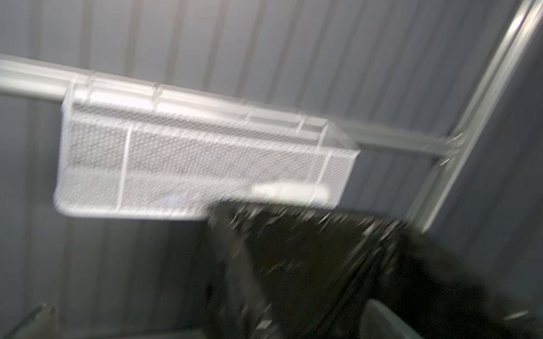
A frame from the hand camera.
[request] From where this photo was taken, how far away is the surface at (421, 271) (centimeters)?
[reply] about 45.4 cm
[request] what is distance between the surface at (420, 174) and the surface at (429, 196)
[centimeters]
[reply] about 6.2 cm
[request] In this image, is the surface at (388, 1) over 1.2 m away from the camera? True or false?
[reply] false
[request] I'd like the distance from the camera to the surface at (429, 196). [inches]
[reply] about 31.9 in
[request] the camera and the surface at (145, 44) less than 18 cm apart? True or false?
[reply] false
